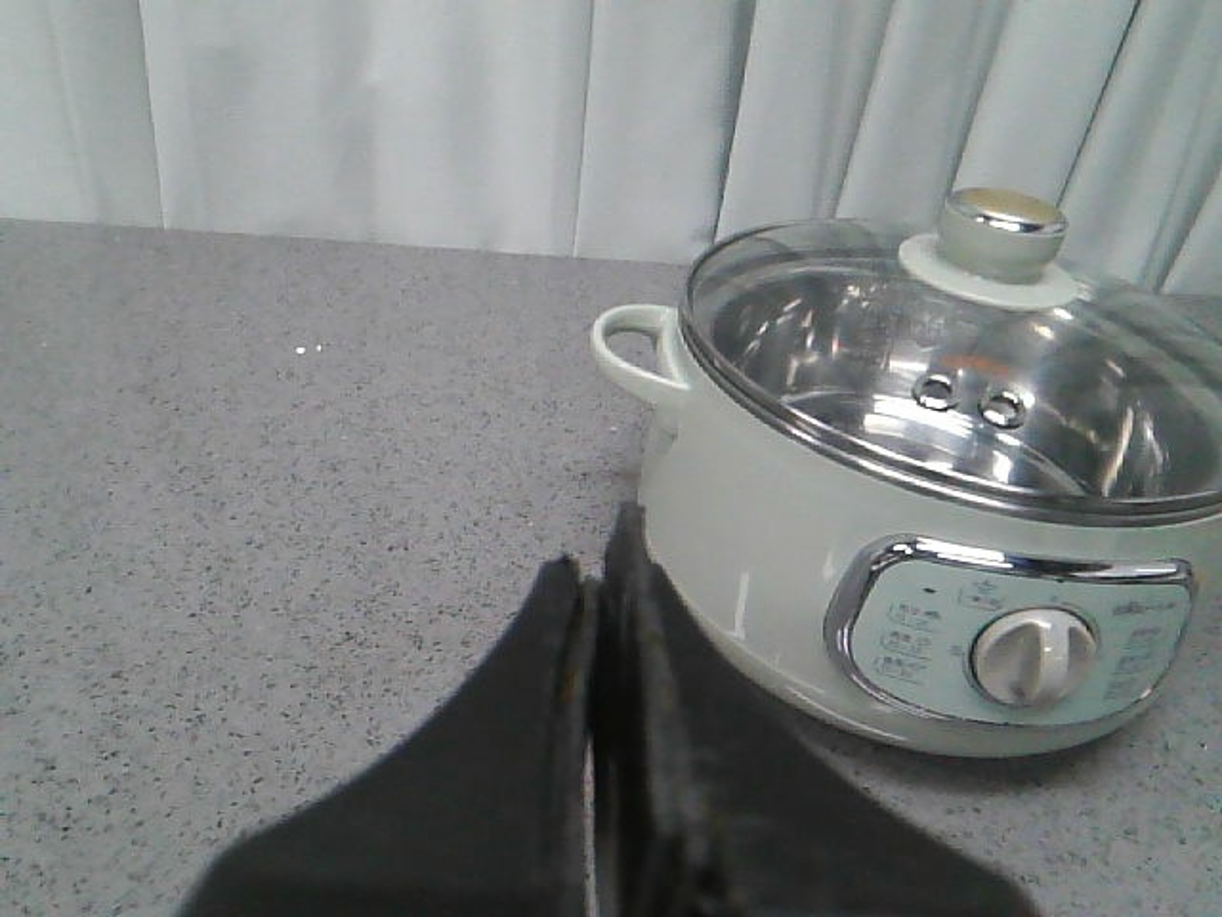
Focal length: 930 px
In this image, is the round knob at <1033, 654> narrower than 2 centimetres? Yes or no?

No.

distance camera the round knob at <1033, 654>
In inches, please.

It's about 12.1 inches away.

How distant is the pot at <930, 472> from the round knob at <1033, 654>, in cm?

The distance is about 7.0 centimetres.

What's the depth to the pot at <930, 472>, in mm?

Roughly 300 millimetres from the viewpoint.

